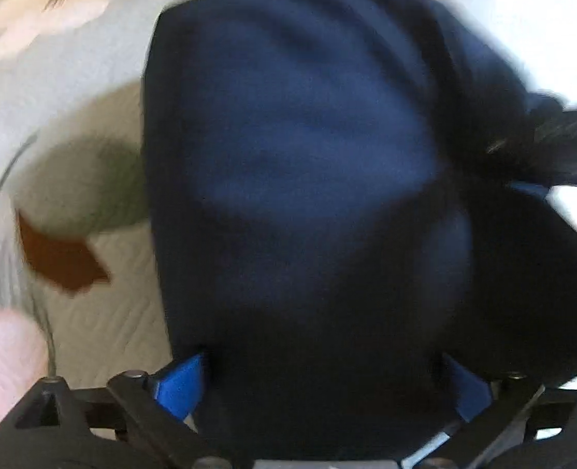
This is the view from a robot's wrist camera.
Input: Tell me how far into the scene the navy garment located at 305,152 sits, measured from the camera. [metres]
It may not be in the frame, in which case answer "not visible".
Output: 0.139 metres
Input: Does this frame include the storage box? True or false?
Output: False
